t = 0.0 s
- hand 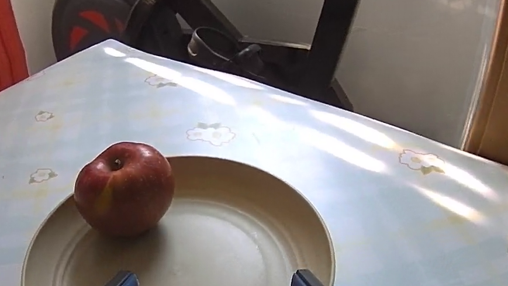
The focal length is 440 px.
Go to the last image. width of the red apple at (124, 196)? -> 2.7 inches.
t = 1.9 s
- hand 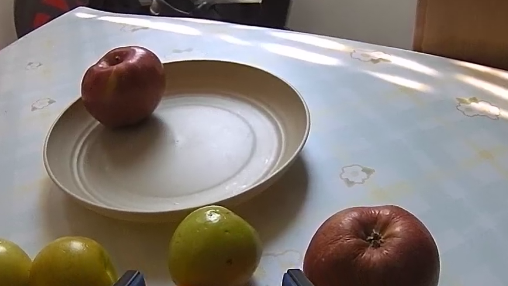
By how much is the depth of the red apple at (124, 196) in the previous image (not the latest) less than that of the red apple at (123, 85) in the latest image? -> 1.9 inches.
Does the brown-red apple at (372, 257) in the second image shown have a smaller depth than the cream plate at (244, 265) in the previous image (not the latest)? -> Yes.
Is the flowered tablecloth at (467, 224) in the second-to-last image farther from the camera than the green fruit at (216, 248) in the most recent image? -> Yes.
